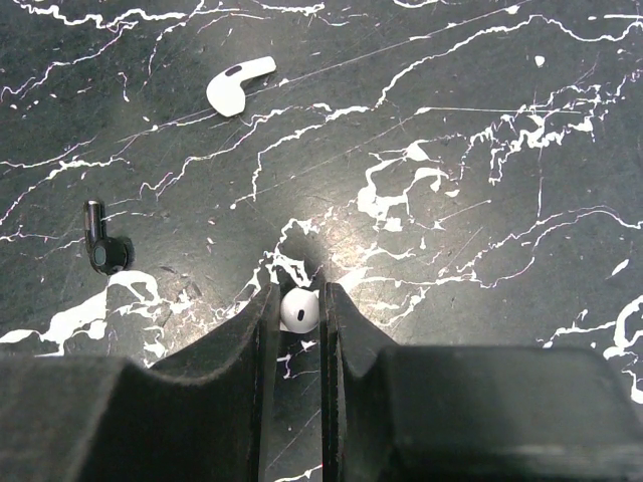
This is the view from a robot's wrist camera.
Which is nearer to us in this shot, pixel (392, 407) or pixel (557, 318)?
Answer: Of pixel (392, 407) and pixel (557, 318), the lower depth value goes to pixel (392, 407).
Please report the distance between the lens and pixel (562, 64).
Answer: From the lens, pixel (562, 64) is about 0.182 metres away.
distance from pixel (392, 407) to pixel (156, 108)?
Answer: The direct distance between pixel (392, 407) and pixel (156, 108) works out to 0.170 metres.
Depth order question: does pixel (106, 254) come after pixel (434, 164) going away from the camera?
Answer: No
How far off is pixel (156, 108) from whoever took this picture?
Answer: In this image, the depth of pixel (156, 108) is roughly 0.170 metres.
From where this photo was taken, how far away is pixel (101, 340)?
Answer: Pixel (101, 340) has a depth from the camera of 0.164 metres.
